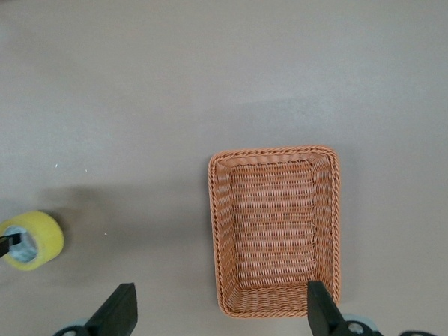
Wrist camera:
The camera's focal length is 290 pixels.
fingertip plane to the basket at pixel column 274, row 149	40.6 cm
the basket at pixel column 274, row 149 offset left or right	right 7.8 cm
